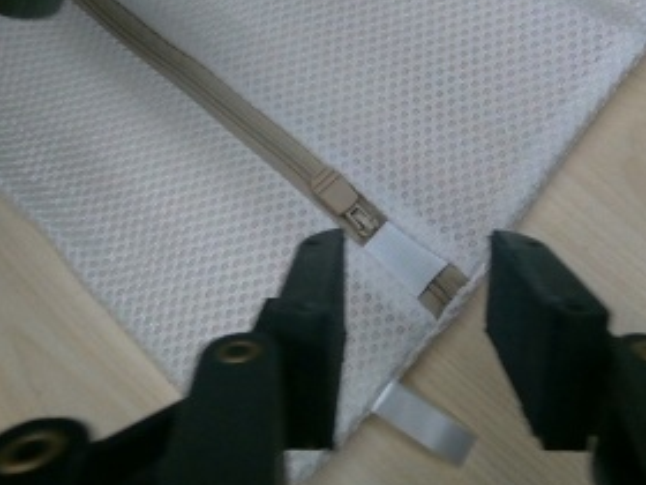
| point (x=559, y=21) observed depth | 6.8 in |
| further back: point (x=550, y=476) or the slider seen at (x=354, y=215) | the slider seen at (x=354, y=215) |
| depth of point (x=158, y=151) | 7.6 in |
